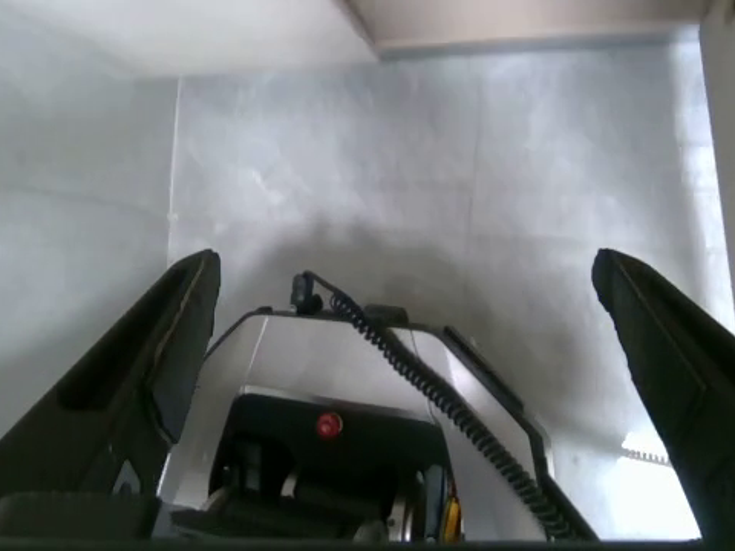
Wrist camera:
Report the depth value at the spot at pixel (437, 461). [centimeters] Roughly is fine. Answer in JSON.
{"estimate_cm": 54}
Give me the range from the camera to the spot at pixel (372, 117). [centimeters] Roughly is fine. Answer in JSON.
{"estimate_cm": 81}
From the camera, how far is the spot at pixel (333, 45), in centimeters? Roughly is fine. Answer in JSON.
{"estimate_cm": 65}
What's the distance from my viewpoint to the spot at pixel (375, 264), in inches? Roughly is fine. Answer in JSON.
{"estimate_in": 32}
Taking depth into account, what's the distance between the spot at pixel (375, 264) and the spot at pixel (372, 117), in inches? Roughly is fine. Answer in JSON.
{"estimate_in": 9}
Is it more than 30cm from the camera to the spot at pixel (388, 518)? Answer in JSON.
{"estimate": true}
